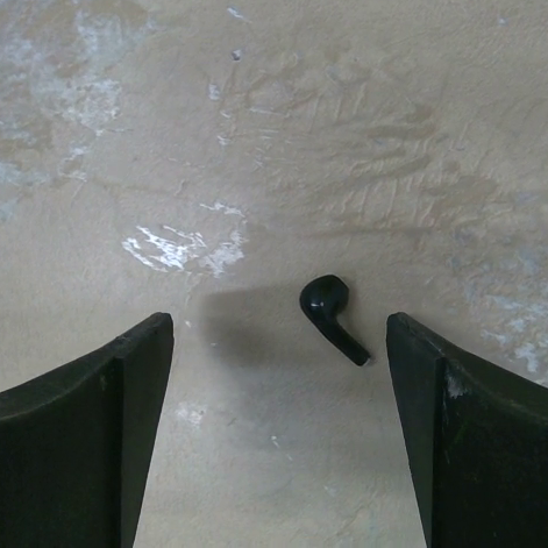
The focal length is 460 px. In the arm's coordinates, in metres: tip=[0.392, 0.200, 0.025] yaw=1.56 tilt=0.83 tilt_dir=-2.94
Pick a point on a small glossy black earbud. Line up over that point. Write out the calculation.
Small glossy black earbud: at (324, 298)
Spot straight below the gripper: (286, 317)
Error right in the picture: about 0.014 m
Error up in the picture: about 0.007 m
Picture right, in the arm's axes = (cos(yaw), sin(yaw)) = (cos(1.56), sin(1.56)) = (0.011, 1.000)
Picture up, in the arm's axes = (-sin(yaw), cos(yaw)) = (-1.000, 0.011)
Move = error right * picture right + error up * picture up = 0.014 * (0.011, 1.000) + 0.007 * (-1.000, 0.011) = (-0.007, 0.014) m
New position = tip + move = (0.392, 0.200) + (-0.007, 0.014) = (0.385, 0.214) m
Distance to move = sqrt((-0.007)^2 + 0.014^2) = 0.016 m
Lined up already (within 0.02 m)? 0.016 < 0.02, so yes
